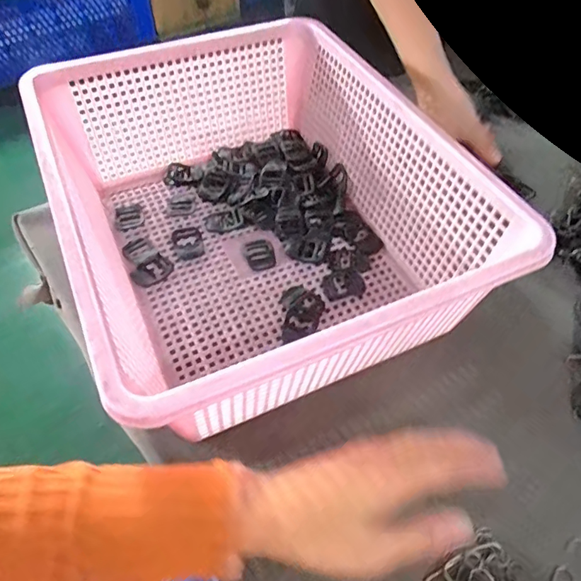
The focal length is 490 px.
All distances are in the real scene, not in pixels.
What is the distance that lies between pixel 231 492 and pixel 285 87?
475mm

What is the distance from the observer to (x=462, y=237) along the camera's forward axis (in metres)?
0.40

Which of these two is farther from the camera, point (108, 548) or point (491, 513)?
point (491, 513)

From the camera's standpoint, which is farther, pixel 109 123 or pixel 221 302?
pixel 109 123

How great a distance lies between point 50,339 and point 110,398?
1183mm

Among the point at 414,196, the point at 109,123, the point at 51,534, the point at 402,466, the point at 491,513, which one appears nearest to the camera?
the point at 51,534

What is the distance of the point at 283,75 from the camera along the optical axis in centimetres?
57.3

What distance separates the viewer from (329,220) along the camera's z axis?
516 millimetres

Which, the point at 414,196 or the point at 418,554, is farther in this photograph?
the point at 414,196

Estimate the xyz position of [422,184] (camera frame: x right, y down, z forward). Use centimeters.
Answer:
(11.7, -9.4, 43.3)

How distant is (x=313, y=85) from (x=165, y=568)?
49.7 centimetres

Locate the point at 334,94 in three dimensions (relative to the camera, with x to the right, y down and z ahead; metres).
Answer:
(0.049, -0.216, 0.536)

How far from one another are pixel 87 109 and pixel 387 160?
12.36 inches

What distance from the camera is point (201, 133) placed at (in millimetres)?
571

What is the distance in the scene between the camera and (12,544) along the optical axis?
247 millimetres

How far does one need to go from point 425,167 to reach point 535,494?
271 mm

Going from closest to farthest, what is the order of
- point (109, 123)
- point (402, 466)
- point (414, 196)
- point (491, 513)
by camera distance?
point (402, 466) → point (491, 513) → point (414, 196) → point (109, 123)

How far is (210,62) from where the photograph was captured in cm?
53.1

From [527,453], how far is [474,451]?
0.335 feet

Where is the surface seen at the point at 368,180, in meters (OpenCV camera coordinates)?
(0.081, -0.114, 0.505)

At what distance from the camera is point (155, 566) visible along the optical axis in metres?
0.26

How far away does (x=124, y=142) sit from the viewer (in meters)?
0.54

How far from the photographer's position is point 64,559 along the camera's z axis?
250 millimetres
